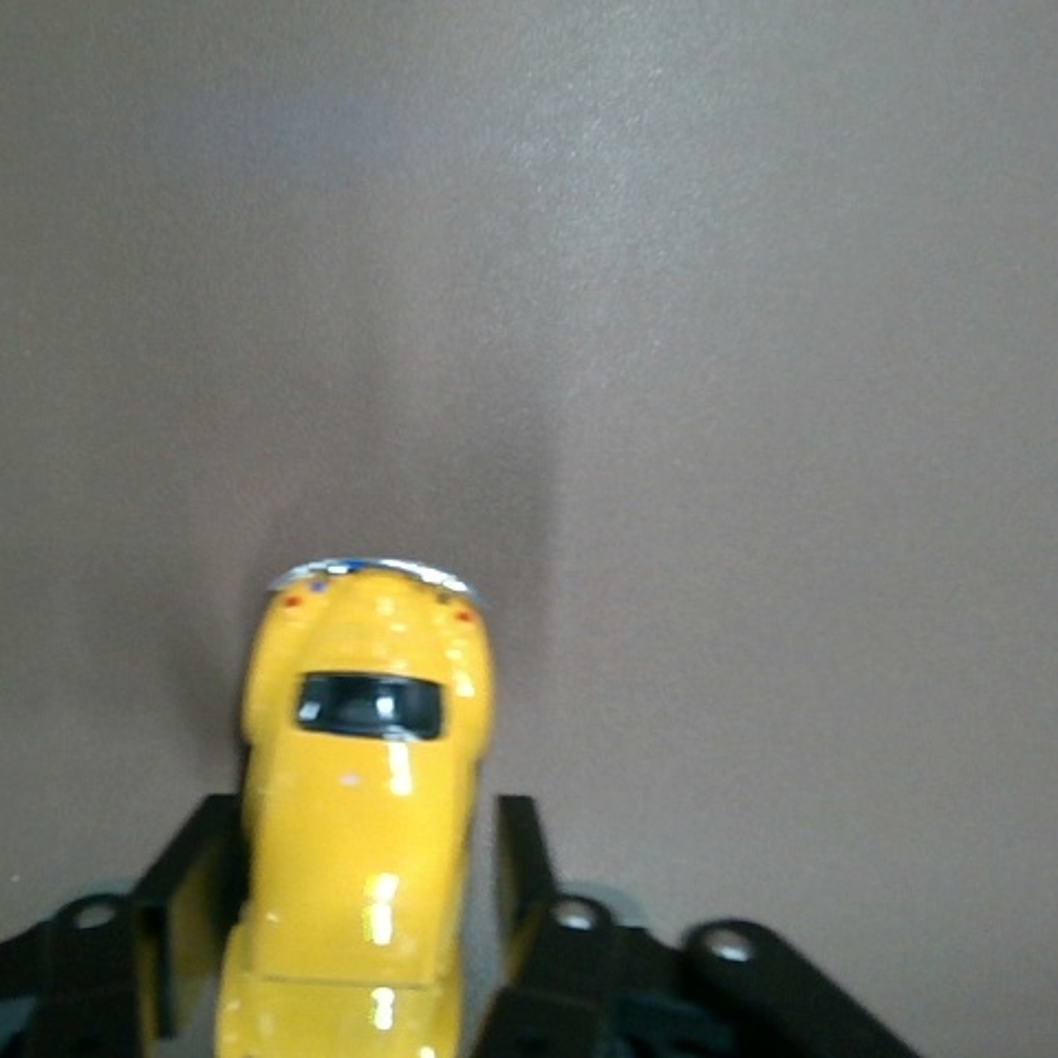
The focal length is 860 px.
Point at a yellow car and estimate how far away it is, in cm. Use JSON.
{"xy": [369, 688], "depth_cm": 14.1}
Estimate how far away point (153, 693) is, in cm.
17.3
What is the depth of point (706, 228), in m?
0.177
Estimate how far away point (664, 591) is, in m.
0.181
